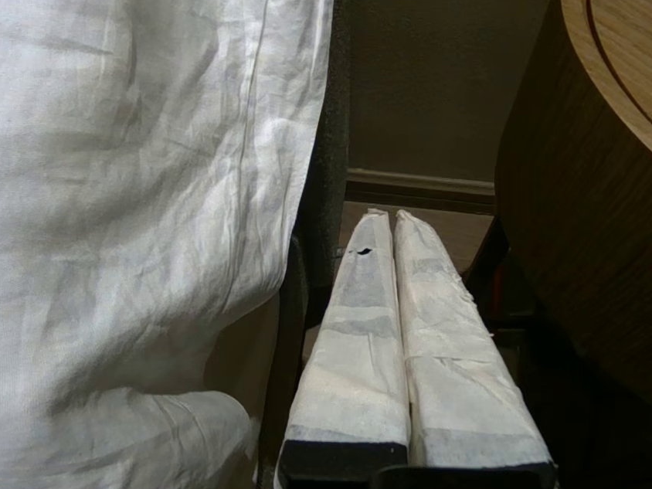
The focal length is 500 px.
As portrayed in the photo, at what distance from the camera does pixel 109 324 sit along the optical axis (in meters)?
0.16

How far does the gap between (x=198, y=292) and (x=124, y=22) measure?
101mm

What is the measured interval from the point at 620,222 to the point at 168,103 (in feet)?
0.73

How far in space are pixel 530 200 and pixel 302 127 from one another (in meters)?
0.16

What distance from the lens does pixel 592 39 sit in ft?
0.86

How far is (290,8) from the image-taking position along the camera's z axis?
246mm

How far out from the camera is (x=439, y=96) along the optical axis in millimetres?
704

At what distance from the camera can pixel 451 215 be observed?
90.0 cm

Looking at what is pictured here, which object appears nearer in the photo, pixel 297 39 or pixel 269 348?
pixel 297 39

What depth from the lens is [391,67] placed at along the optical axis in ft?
2.21

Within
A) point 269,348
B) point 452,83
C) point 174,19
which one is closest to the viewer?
point 174,19

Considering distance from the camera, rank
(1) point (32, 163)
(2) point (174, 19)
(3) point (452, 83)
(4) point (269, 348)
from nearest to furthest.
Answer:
(1) point (32, 163) < (2) point (174, 19) < (4) point (269, 348) < (3) point (452, 83)

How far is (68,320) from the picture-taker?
0.499 feet

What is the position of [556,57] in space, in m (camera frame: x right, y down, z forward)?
(0.129, -0.104, 0.275)

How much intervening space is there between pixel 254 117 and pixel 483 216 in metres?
0.72

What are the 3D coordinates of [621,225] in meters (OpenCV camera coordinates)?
(0.150, -0.009, 0.247)

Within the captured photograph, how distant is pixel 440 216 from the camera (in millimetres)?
897

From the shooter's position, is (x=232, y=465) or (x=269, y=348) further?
(x=269, y=348)

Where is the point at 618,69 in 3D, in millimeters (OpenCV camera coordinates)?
(150, -90, 251)

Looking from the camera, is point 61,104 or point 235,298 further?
point 235,298

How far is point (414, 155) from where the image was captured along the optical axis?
817mm

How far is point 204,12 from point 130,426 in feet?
0.59

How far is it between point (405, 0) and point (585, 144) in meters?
0.41
